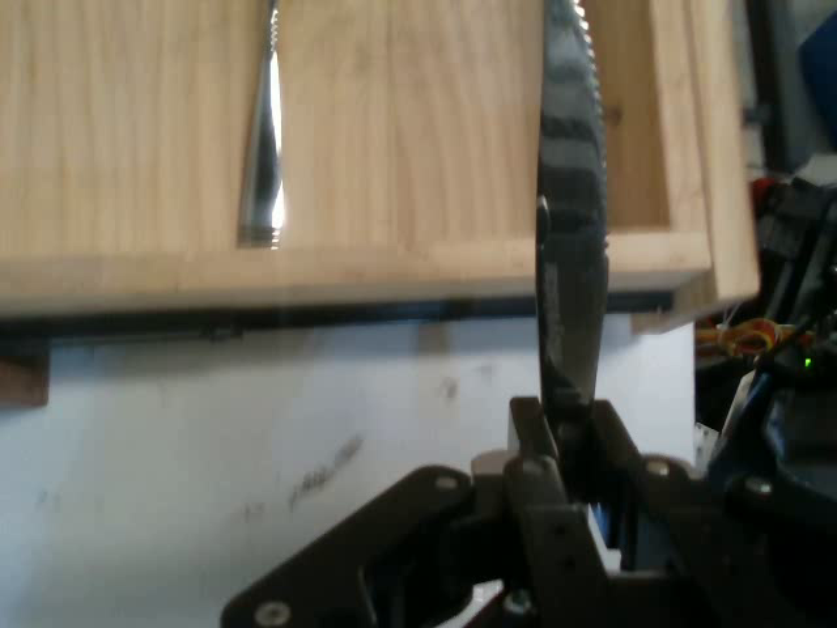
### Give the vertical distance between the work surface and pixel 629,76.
Around 8.5 cm.

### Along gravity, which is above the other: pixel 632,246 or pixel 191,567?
Pixel 632,246.

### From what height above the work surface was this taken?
Around 40.3 cm.

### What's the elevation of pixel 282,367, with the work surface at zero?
Around 0.0 cm.

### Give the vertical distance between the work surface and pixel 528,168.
Around 2.7 cm.

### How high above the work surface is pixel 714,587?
Around 30.1 cm.

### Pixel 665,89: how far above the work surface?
Around 11.3 cm.

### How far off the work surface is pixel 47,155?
Around 3.1 cm.

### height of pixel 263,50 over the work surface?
Around 3.5 cm.

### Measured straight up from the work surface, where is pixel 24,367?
Around 3.0 cm.

